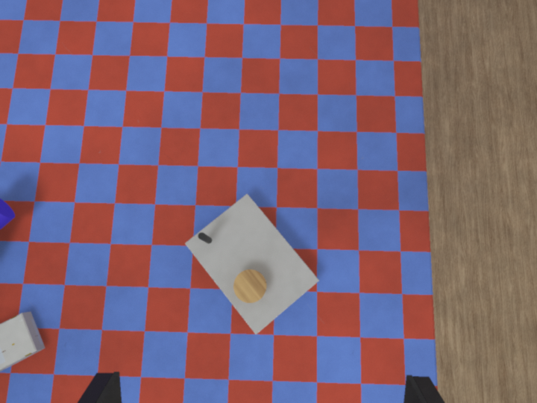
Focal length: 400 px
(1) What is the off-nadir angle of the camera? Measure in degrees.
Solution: 11
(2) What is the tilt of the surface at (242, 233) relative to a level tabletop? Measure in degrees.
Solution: 0
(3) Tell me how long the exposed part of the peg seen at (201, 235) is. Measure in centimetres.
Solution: 3
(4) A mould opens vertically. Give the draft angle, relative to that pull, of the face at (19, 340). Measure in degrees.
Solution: 90
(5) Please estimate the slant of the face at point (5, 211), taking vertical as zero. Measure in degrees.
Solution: 0
